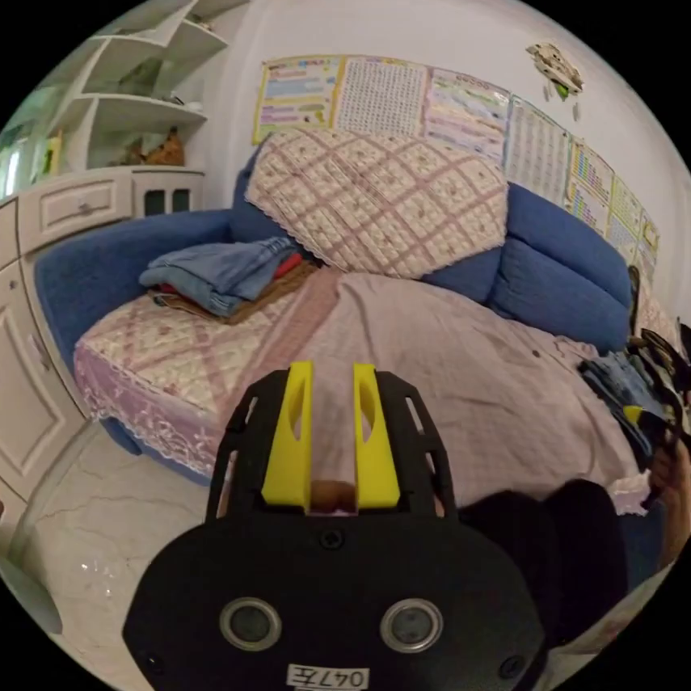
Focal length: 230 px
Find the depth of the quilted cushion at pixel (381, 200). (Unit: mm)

1003 millimeters.

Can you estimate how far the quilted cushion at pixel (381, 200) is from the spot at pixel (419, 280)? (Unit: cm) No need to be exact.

44 centimeters.

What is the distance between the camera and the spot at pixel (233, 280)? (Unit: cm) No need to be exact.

75 centimeters.

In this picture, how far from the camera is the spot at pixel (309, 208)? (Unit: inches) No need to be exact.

41 inches.

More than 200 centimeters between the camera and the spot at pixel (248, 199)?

No.

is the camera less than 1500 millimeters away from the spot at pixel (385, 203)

Yes.

